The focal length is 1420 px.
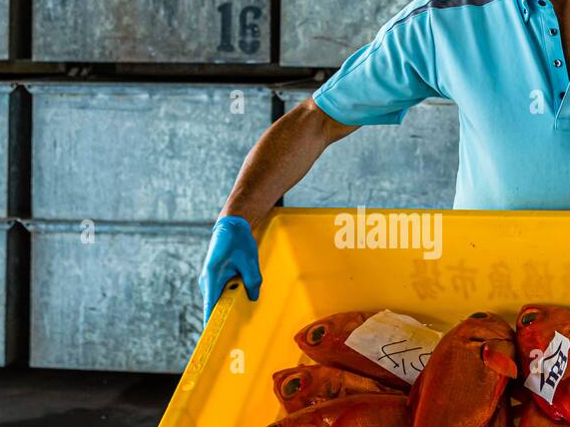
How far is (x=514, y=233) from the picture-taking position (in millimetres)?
2803

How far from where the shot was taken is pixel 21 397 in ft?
19.8

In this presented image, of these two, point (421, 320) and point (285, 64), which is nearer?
point (421, 320)

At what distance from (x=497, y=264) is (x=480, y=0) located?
1.93 feet

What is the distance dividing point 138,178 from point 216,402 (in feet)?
12.5

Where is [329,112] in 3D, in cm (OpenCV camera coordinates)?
(10, -22, 315)

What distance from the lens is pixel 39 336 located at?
6.44 meters

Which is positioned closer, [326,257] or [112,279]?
[326,257]

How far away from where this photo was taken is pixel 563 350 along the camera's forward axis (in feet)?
8.03

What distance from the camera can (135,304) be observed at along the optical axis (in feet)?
20.6

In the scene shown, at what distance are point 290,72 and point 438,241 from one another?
3373mm

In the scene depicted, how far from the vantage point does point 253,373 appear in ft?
8.84

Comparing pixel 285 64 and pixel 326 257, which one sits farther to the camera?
pixel 285 64

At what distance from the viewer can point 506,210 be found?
2950mm

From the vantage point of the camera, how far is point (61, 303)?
6.38 m

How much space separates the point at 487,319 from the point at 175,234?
12.2 feet

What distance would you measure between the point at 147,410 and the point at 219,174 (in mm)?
1060

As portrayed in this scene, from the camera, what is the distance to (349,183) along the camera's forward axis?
19.6ft

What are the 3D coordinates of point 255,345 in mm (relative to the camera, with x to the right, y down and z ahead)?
(-58, 256, 2743)

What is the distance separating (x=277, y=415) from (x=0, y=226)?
3879mm

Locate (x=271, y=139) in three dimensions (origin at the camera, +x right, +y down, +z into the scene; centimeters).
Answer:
(-3, -16, 303)
